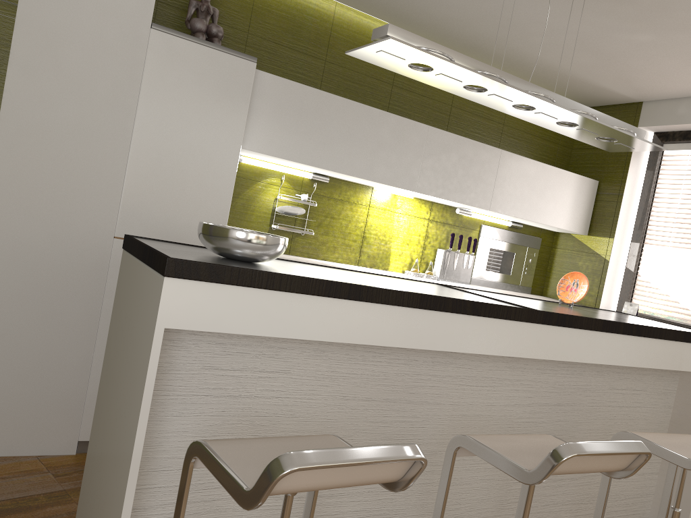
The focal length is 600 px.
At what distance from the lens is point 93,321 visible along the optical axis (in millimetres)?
2835

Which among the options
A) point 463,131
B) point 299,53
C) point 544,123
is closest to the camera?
point 544,123

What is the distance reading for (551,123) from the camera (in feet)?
9.29

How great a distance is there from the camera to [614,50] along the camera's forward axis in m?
3.58

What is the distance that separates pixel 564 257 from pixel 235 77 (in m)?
3.11

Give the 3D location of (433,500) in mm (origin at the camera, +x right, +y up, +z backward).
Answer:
(369, -1012, -2511)

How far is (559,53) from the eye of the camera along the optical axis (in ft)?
12.5

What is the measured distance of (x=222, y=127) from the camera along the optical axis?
9.90 ft

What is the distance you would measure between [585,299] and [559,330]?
2.40 m

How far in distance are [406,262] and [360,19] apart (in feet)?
5.44

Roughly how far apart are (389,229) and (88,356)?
83.5 inches

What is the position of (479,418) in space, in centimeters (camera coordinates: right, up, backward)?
(58, -69, -258)

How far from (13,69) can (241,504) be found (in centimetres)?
221

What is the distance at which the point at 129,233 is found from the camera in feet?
9.40

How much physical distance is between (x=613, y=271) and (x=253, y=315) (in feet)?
11.8

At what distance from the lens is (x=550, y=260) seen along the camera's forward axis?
16.3ft

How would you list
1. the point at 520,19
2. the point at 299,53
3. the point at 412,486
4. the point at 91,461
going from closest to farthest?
the point at 91,461 → the point at 412,486 → the point at 520,19 → the point at 299,53

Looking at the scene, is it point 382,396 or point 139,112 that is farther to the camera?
point 139,112

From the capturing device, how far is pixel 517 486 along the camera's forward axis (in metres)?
2.76

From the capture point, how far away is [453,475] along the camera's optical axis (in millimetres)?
2551

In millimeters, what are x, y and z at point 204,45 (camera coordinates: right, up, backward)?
(-690, 1042, -2920)

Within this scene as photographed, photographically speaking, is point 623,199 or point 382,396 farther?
point 623,199
